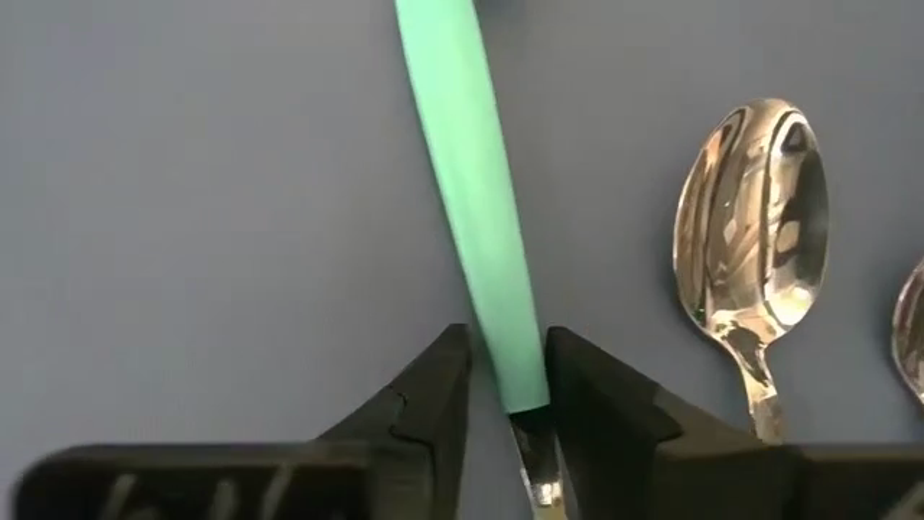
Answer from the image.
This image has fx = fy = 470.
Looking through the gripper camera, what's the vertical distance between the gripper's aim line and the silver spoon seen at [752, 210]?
0.03 m up
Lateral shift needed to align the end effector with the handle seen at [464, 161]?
0.01 m to the left
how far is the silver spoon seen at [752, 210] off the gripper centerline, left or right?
0.05 m to the right
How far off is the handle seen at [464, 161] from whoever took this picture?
0.09 m
